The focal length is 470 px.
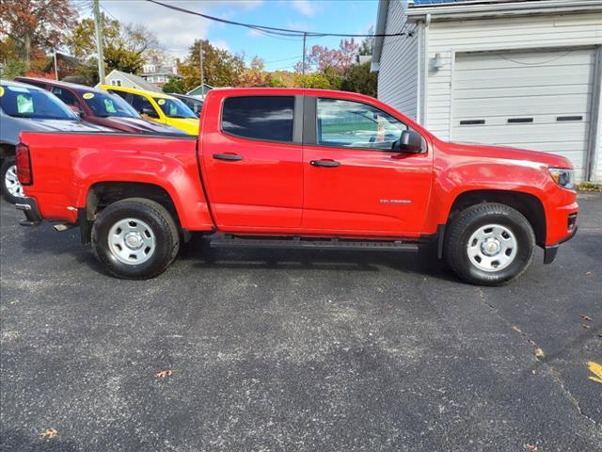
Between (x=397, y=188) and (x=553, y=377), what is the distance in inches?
81.6

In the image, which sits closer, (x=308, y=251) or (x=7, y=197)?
(x=308, y=251)

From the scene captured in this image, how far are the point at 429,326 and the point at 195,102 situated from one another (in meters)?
18.6

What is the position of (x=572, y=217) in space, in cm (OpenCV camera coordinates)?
(263, -8, 454)

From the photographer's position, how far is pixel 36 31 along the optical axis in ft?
149

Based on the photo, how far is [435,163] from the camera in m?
4.38

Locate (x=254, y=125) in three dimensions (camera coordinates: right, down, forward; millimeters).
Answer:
(-451, -969, 4531)

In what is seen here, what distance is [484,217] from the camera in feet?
14.4

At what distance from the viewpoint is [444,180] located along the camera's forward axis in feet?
14.4

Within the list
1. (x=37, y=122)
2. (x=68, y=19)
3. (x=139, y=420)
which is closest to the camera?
(x=139, y=420)

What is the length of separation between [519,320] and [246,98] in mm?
3158

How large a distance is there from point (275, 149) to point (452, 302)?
2.15m

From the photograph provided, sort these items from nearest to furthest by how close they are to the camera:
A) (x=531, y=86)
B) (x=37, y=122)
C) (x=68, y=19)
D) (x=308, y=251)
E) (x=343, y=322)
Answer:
1. (x=343, y=322)
2. (x=308, y=251)
3. (x=37, y=122)
4. (x=531, y=86)
5. (x=68, y=19)

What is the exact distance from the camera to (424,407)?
2684 millimetres

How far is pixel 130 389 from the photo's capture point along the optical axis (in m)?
2.89

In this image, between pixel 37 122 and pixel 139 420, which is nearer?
pixel 139 420

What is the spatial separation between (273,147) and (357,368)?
2252mm

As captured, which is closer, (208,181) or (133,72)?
(208,181)

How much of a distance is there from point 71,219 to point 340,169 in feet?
9.16

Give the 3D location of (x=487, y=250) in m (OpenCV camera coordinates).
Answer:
(1.80, 0.24, 4.50)

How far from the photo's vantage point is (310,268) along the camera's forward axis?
5.12 meters

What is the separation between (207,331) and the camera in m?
3.65

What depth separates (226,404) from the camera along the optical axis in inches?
108
